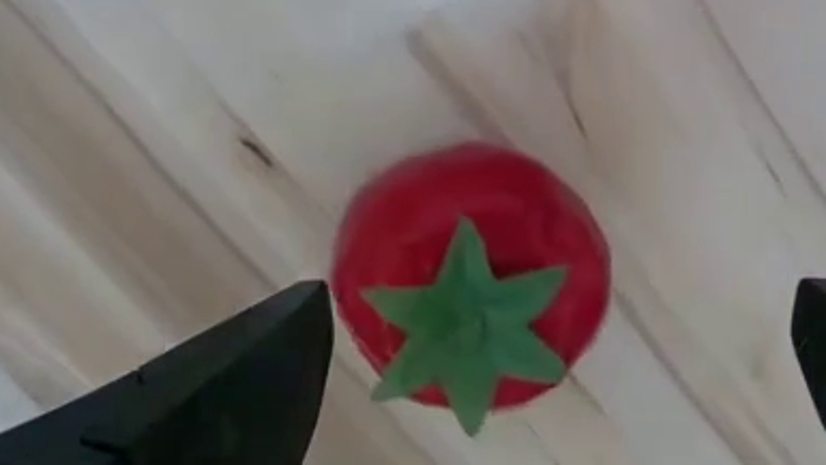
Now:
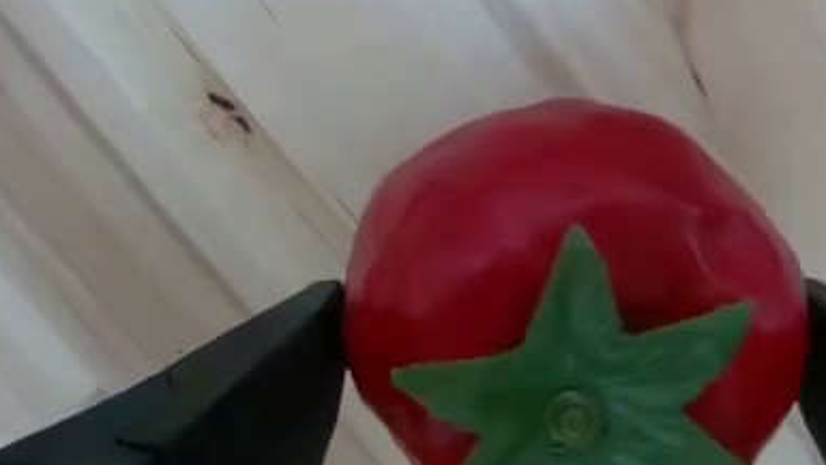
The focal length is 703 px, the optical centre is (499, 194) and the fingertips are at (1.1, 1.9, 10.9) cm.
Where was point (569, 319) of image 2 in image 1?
[463, 271]
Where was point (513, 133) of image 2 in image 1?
[434, 167]
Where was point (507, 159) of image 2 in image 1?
[428, 182]
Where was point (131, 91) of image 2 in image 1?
[185, 139]
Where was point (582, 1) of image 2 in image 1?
[495, 66]
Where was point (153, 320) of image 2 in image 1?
[202, 292]
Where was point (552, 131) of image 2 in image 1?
[457, 166]
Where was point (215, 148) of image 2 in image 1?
[245, 176]
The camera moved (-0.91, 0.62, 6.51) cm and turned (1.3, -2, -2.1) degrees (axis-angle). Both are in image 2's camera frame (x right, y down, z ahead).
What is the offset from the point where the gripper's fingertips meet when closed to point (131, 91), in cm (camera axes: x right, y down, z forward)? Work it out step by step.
Match in image 1: (185, 139)
Lens distortion: small
Without the rotation = (185, 139) rotated by (-1.3, 2, 2.1) degrees = (216, 145)
Parallax in x = 216 − 131 = 85 px
Pixels from centre = 216 − 499 = -283 px
Depth = (focal length × move right − pixels from centre × move ahead) ÷ parallax = (703 × (-0.91) − (-283) × 6.51) ÷ 85 = (-639.73 − (-1842.33)) ÷ 85 = 1202.6 ÷ 85 = 14.1 cm
Right of the camera = (x − centre x) × depth ÷ focal length = (131 − 499) × 14.1 ÷ 703 = -7.4 cm
Down from the camera = (y − centre y) × depth ÷ focal length = (91 − 194) × 14.1 ÷ 703 = -2.1 cm
From the fingertips = (right, down, depth) − fingertips = (-7.4, -2.1, 14.1) − (1.1, 1.9, 10.9) = (-8.5, -4.0, 3.2) cm
Between the fingers? no
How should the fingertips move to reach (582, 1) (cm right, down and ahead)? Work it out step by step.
Match in image 1: (495, 66)
Lens distortion: small
Without the rotation = (495, 66) rotated by (-1.3, 2, 2.1) degrees = (524, 83)
Parallax in y = 83 − 1 = 82 px
Pixels from centre = 83 − 194 = -111 px
Depth = (focal length × move down − pixels from centre × move ahead) ÷ parallax = (703 × 0.62 − (-111) × 6.51) ÷ 82 = (435.86 − (-722.61)) ÷ 82 = 1158.47 ÷ 82 = 14.1 cm
Right of the camera = (x − centre x) × depth ÷ focal length = (582 − 499) × 14.1 ÷ 703 = 1.7 cm
Down from the camera = (y − centre y) × depth ÷ focal length = (1 − 194) × 14.1 ÷ 703 = -3.9 cm
From the fingertips = (right, down, depth) − fingertips = (1.7, -3.9, 14.1) − (1.1, 1.9, 10.9) = (0.6, -5.8, 3.2) cm
Between the fingers? no
